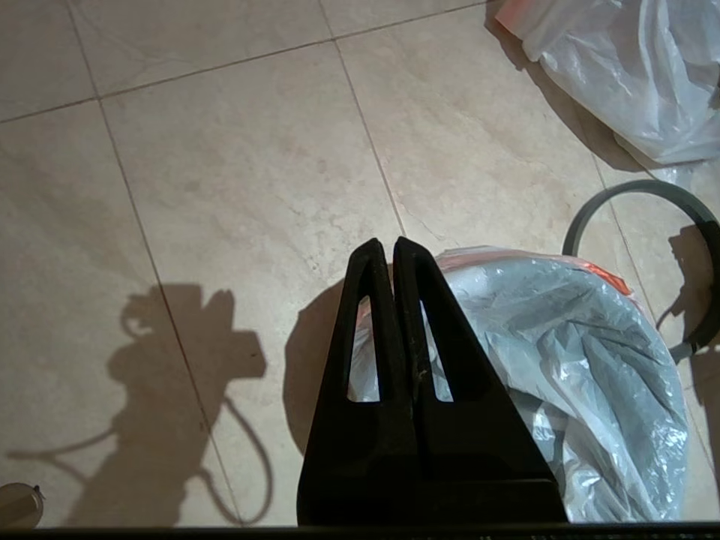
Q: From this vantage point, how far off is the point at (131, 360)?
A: 22.3 in or so.
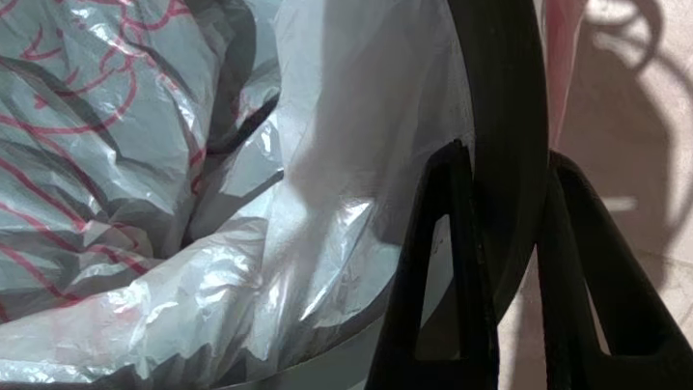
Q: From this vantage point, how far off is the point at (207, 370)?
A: 8.0 in or so.
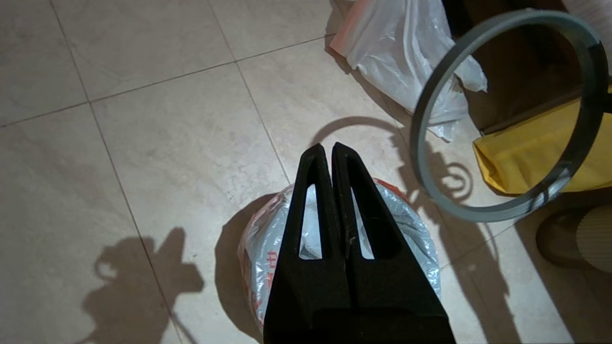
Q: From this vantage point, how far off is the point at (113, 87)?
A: 27.2 in or so.
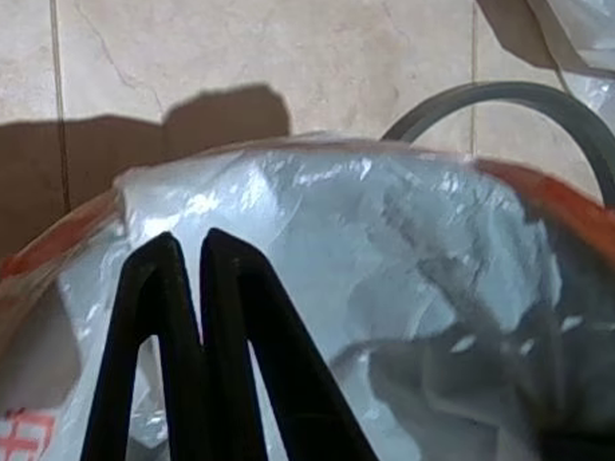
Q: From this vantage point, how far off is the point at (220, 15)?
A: 22.4 in or so.
